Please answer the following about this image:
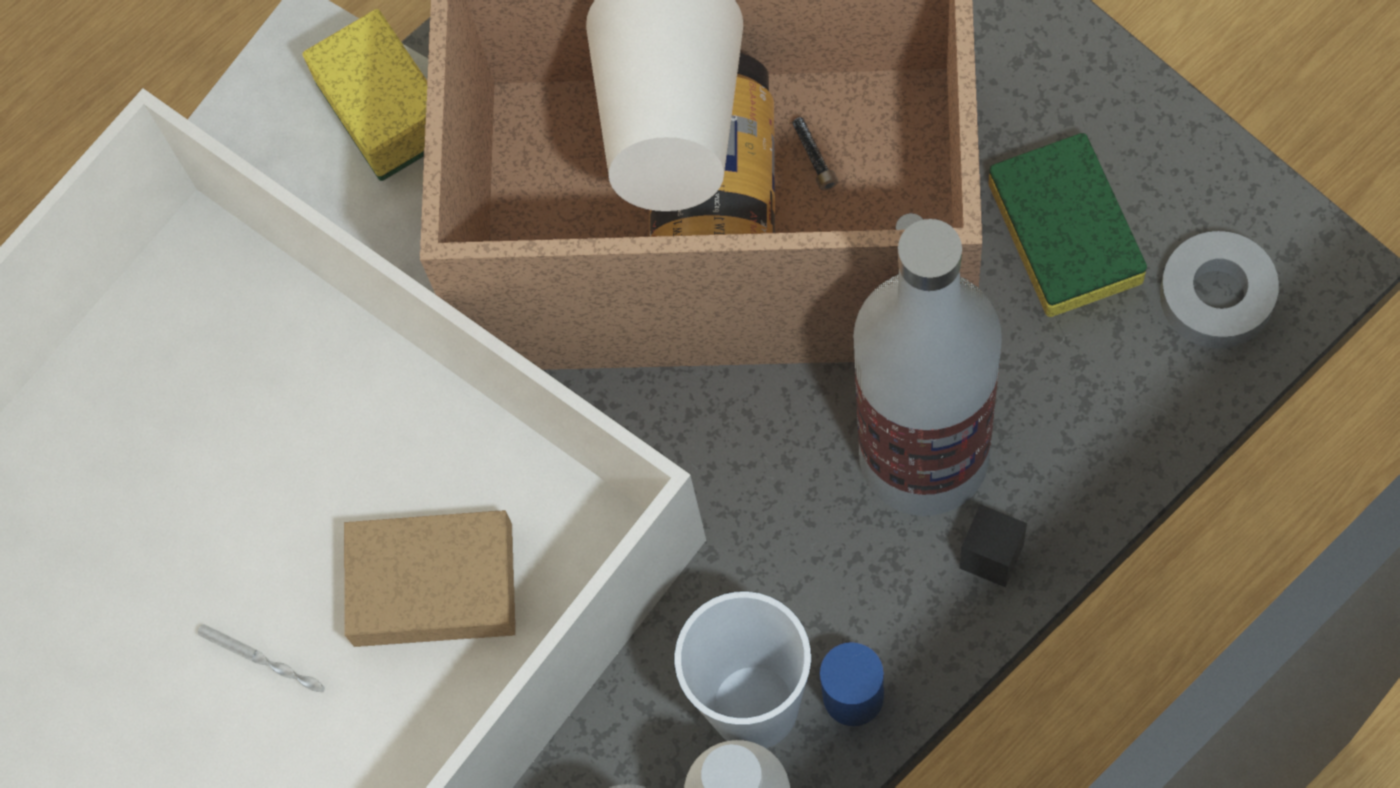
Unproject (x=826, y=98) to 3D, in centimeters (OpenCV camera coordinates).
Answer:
(7.8, -18.2, 155.6)

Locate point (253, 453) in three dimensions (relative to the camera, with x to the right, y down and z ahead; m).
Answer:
(-0.266, 0.035, 1.502)

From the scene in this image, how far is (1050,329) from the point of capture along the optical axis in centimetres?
149.6

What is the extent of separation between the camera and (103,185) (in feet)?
4.827

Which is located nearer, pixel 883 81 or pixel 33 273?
pixel 33 273

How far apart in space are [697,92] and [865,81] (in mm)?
206

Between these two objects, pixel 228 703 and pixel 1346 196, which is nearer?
pixel 228 703

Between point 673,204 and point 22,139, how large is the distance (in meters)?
1.381

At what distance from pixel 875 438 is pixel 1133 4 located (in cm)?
130.5

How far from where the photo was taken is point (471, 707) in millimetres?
1439

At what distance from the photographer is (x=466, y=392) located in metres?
1.506

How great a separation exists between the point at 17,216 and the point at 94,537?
116.0cm

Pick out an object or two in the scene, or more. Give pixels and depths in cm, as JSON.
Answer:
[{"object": "sponge", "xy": [1067, 224], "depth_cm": 149.1}, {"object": "cylinder", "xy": [852, 684], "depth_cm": 137.5}]

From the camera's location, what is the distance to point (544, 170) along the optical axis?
61.14 inches

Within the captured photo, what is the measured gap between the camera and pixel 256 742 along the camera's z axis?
1.441 metres

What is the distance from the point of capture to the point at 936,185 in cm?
153.0

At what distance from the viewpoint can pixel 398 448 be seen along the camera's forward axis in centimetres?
149.7
